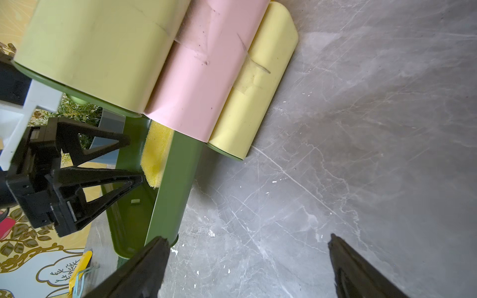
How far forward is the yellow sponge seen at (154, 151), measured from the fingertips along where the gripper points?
0.165 metres.
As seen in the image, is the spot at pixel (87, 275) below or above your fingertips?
Below.
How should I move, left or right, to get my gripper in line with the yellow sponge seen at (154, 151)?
Left.
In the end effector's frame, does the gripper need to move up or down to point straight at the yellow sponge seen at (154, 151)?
Down.
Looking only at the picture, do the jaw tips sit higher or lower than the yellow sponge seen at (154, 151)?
Lower.
